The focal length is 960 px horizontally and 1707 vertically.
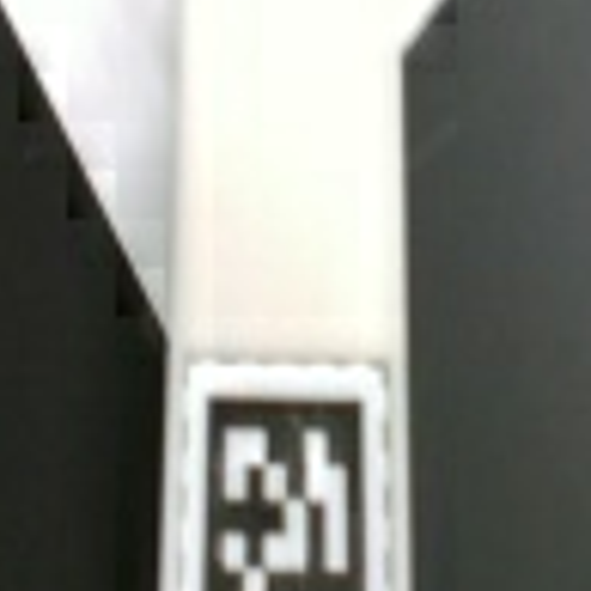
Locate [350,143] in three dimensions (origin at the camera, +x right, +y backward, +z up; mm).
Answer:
(7, -127, 11)

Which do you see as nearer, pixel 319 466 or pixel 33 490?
pixel 319 466

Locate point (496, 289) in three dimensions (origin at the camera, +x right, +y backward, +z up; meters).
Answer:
(0.033, -0.155, 0.001)

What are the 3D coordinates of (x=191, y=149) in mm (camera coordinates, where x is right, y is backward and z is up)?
(-13, -127, 11)

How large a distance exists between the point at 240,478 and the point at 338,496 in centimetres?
1.2

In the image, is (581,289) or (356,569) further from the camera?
(581,289)

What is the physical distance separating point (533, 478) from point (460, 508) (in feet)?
0.04

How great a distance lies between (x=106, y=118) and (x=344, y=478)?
0.06 meters

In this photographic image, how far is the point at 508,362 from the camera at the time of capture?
0.15m

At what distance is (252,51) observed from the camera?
130 mm

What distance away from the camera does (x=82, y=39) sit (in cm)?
16.4

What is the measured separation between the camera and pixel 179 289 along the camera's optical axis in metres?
0.12

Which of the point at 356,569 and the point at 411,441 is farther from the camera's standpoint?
the point at 411,441

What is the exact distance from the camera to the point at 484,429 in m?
0.15

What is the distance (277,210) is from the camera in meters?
0.12

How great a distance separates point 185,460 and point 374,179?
0.03 m

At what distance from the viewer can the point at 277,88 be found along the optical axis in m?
0.13

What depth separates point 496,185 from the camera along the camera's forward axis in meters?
0.16

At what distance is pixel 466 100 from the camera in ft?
0.53

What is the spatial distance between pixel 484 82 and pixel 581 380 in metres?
0.03

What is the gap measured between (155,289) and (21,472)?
25 millimetres
